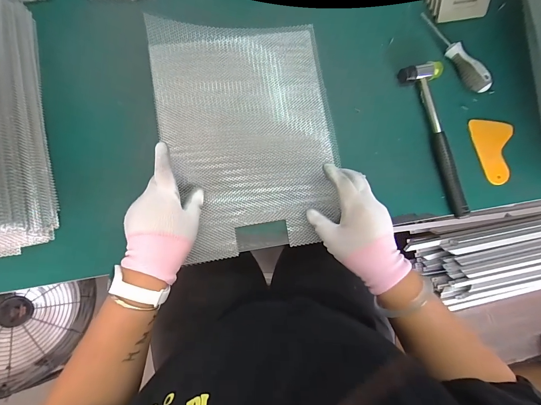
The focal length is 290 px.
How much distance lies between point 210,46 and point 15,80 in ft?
0.866

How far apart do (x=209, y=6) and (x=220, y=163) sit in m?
0.323

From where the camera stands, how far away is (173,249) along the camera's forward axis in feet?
1.133

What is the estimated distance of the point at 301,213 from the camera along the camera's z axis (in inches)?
16.88

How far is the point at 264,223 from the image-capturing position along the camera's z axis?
1.406 feet

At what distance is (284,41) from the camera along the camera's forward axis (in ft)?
1.479

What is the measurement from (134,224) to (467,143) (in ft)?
1.672

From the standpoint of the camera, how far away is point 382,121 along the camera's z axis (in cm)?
52.5

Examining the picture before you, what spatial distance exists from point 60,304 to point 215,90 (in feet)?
2.727

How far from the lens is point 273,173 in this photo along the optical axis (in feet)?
1.440

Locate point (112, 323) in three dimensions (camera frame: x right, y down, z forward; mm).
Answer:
(-176, 135, 318)

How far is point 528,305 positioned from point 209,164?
1.024 m

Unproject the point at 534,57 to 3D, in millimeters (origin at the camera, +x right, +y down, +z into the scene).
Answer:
(426, -235, 494)

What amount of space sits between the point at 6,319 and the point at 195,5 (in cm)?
90.4

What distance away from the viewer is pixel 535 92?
0.501 m

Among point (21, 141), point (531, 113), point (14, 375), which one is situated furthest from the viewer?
point (14, 375)

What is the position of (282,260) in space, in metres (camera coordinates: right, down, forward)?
(0.025, 0.133, 0.673)

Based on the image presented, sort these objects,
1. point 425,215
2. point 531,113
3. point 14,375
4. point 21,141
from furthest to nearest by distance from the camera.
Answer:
point 14,375 → point 531,113 → point 425,215 → point 21,141

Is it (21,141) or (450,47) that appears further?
(450,47)

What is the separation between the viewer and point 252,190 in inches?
17.01

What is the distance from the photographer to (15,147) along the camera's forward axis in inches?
14.20

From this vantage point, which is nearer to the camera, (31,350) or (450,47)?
(450,47)
